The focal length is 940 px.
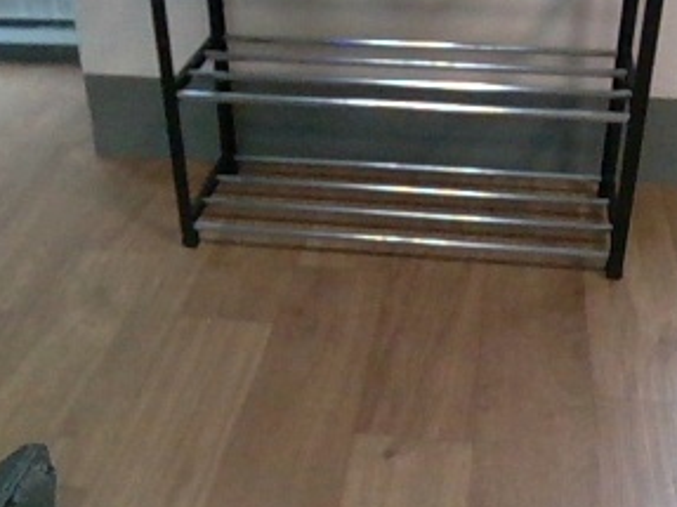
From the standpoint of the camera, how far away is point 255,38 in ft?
4.041

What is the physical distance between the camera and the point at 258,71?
1250 millimetres

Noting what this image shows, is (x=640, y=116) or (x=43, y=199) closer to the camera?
(x=640, y=116)

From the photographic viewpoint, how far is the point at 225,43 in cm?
123.7

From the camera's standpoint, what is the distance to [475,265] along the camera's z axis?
3.441 feet

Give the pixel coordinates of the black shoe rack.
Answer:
(187, 48)

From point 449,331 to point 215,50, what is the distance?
20.14 inches

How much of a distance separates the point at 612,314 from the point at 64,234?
2.088ft

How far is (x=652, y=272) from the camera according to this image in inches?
40.36

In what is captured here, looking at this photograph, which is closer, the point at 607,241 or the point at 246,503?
the point at 246,503

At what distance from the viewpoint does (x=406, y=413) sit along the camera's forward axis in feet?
2.773

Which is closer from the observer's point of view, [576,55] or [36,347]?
[36,347]

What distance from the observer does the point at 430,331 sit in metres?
0.946

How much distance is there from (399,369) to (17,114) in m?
0.819

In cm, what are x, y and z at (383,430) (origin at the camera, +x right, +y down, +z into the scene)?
(4.0, 15.7, 82.9)

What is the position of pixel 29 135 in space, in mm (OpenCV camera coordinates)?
(-442, -169, 1362)

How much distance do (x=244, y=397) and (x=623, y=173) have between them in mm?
471

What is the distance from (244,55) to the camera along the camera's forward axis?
4.051ft
